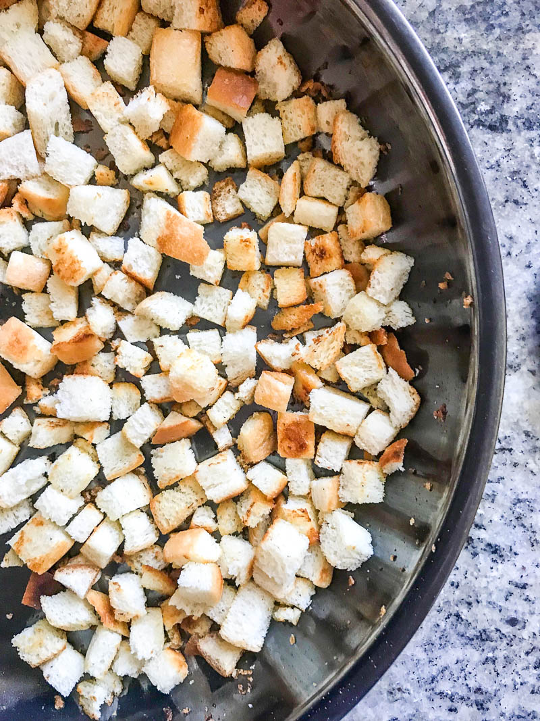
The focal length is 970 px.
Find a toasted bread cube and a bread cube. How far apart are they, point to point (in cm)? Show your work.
Toasted bread cube: at (354, 148), depth ≈ 33.2 cm
Bread cube: at (173, 58), depth ≈ 33.2 cm
Difference across the image ≈ 6.9 cm
Depth difference = 33.2 - 33.2 = 0.0 cm
Straight-line distance = √(difference across the image² + depth difference²) = √(6.9² + 0.0²) = 6.9 cm
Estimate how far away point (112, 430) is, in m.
0.353
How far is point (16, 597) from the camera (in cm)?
35.5
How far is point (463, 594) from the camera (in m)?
0.344
